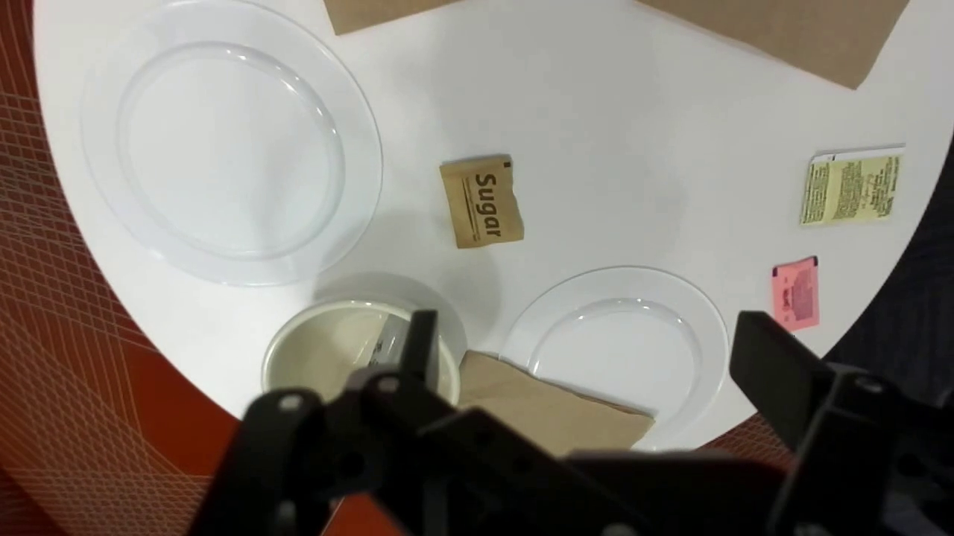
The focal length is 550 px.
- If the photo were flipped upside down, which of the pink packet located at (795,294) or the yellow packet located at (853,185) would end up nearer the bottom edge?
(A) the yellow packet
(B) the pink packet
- (A)
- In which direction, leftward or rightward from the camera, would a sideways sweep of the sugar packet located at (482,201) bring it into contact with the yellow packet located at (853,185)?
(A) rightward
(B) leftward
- (A)
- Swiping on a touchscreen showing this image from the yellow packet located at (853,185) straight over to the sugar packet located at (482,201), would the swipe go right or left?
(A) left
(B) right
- (A)
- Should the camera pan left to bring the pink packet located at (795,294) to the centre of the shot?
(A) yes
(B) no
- (B)
